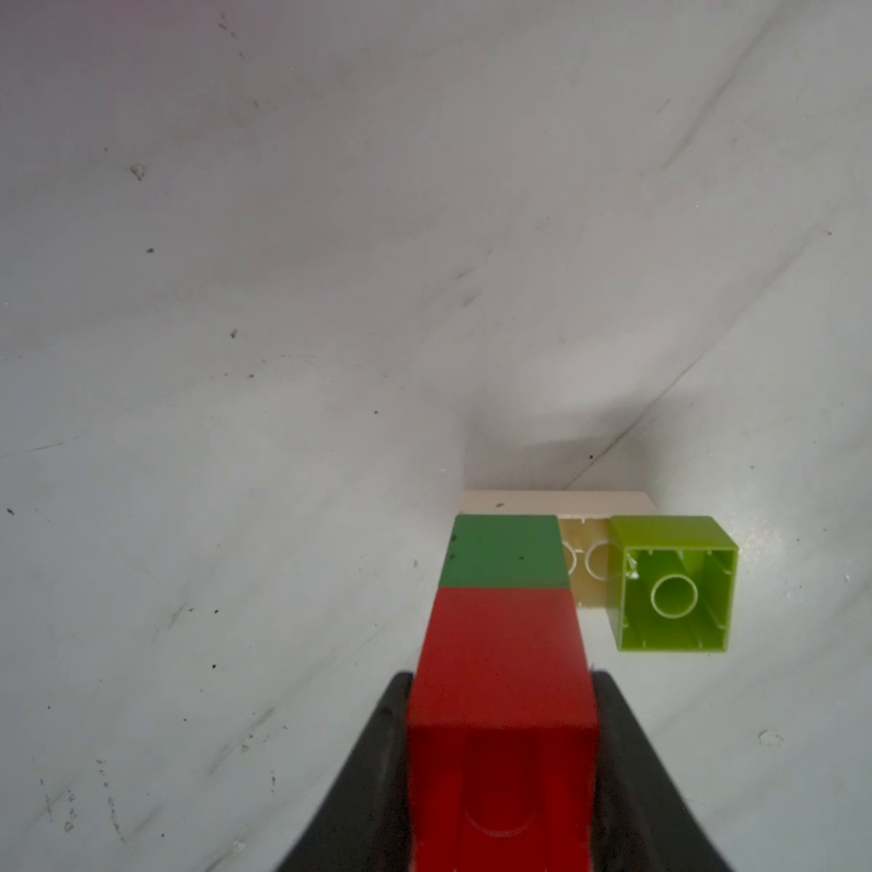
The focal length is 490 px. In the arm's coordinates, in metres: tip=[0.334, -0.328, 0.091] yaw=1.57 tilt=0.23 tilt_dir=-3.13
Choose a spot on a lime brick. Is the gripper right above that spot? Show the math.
Lime brick: pixel (673, 582)
Where the gripper would land: (506, 702)
Error right in the image ≈ 0.046 m
Error up in the image ≈ -0.001 m
Image right, in the arm's axes = (cos(yaw), sin(yaw)) = (cos(1.57), sin(1.57)) = (0.001, 1.000)
Image up, in the arm's axes = (-sin(yaw), cos(yaw)) = (-1.000, 0.001)
Move = error right * image right + error up * image up = 0.046 * (0.001, 1.000) + (-0.001) * (-1.000, 0.001) = (0.001, 0.046) m
Target = tip + move = (0.334, -0.328) + (0.001, 0.046) = (0.335, -0.282) m
Distance to move = sqrt(0.001^2 + 0.046^2) = 0.046 m
Lined up (within 0.02 m)? 0.046 >= 0.02, so no
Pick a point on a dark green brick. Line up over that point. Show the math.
Dark green brick: pixel (505, 551)
Where the gripper would land: (506, 702)
Error right in the image ≈ -0.001 m
Error up in the image ≈ 0.014 m
Image right, in the arm's axes = (cos(yaw), sin(yaw)) = (cos(1.57), sin(1.57)) = (0.001, 1.000)
Image up, in the arm's axes = (-sin(yaw), cos(yaw)) = (-1.000, 0.001)
Move = error right * image right + error up * image up = -0.001 * (0.001, 1.000) + 0.014 * (-1.000, 0.001) = (-0.014, -0.001) m
Target = tip + move = (0.334, -0.328) + (-0.014, -0.001) = (0.320, -0.329) m
Distance to move = sqrt((-0.014)^2 + (-0.001)^2) = 0.014 m
Lined up to begin with (within 0.02 m)? 0.014 < 0.02, so yes
